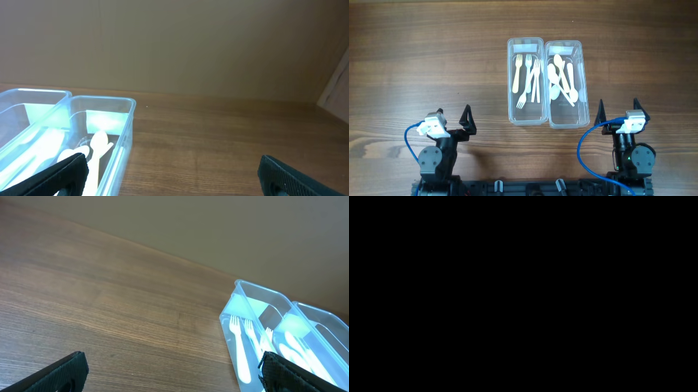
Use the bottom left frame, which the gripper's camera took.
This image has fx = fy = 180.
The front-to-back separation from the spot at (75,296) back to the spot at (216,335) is 5.0 cm.
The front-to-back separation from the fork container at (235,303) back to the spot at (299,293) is 32.0 cm.
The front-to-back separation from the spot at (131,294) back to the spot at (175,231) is 18.8 cm.
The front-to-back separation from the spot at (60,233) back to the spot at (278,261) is 14.7 cm.
